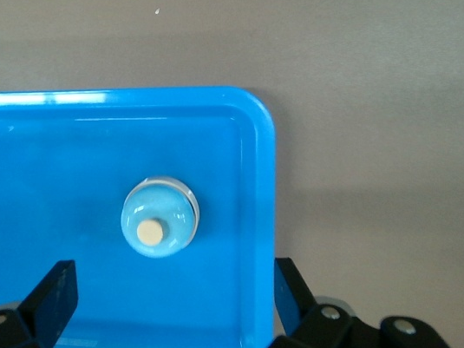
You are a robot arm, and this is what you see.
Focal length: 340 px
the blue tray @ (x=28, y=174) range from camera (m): 0.299
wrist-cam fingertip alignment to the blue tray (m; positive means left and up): (+0.139, +0.016)
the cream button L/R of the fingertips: left
